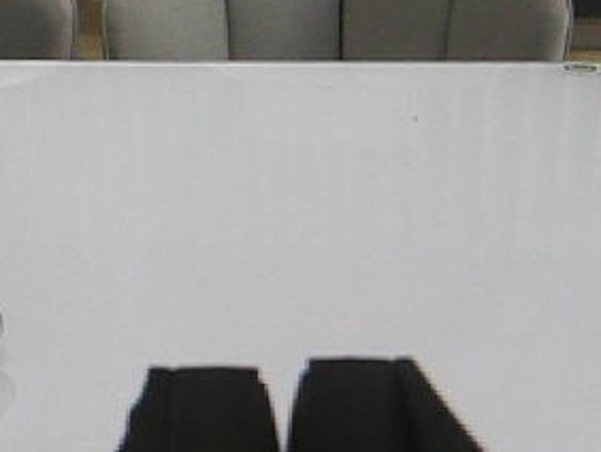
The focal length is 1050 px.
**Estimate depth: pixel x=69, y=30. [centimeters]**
106.3 centimeters

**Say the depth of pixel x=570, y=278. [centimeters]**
54.1 centimeters

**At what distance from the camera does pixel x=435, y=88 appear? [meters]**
0.807 meters

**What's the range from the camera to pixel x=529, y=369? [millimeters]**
468 millimeters

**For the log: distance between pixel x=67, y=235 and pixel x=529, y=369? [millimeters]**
268 millimeters

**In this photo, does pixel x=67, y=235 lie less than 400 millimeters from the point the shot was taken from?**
Nope

